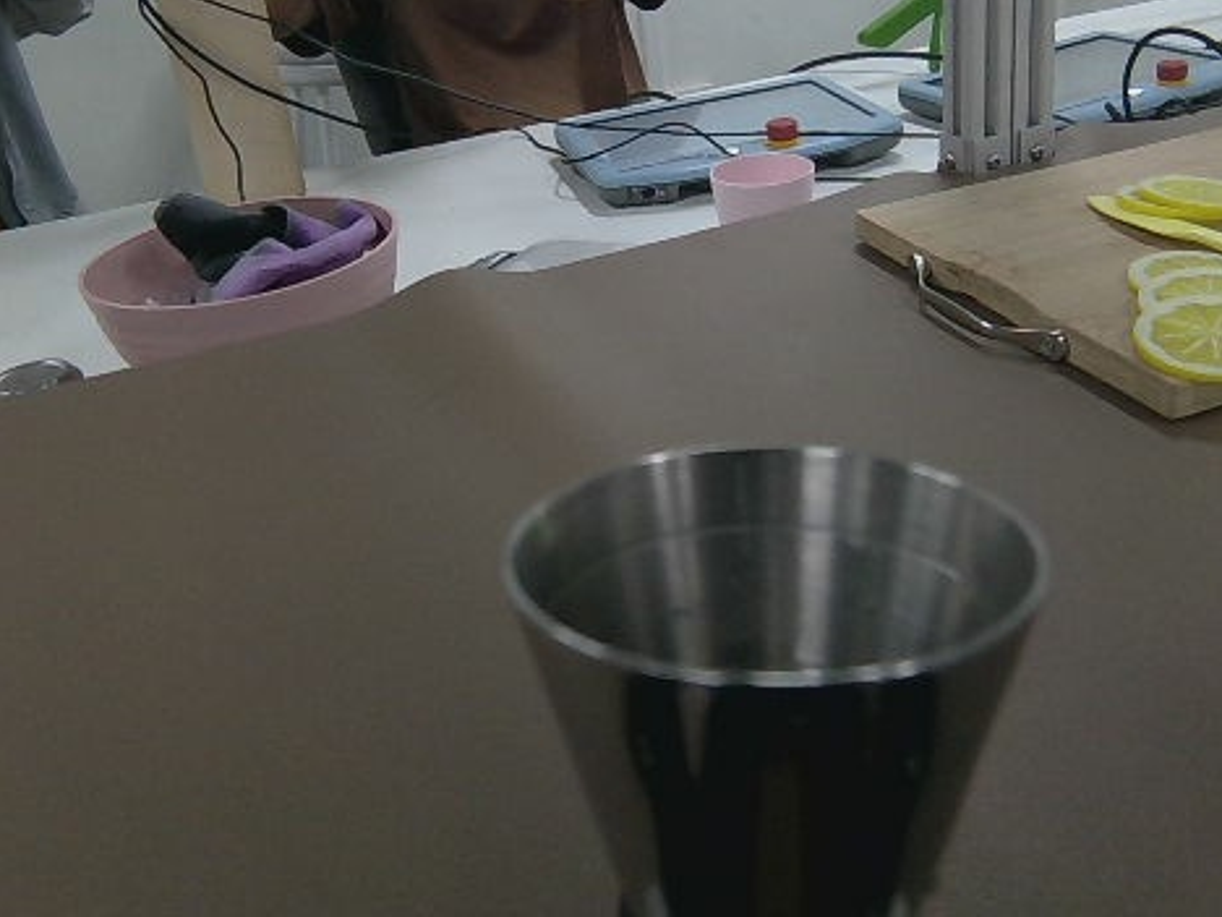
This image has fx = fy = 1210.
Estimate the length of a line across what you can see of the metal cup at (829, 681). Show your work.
Real size ≈ 4.3 cm
Endpoints: (544, 681), (1003, 681)
Size in the image = 1003 − 544 = 459 px
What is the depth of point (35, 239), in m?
1.139
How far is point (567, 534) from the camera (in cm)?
12.2
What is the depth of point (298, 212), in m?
0.781
